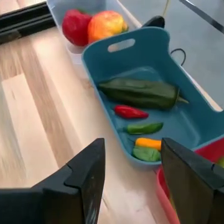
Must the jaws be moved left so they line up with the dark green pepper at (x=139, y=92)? no
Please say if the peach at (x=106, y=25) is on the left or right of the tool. left
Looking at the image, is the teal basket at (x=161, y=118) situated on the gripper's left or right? right
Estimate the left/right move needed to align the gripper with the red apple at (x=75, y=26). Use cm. 8.1 cm to the left
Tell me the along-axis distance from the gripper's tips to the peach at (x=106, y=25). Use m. 0.265 m
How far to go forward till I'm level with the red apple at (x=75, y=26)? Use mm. 299 mm
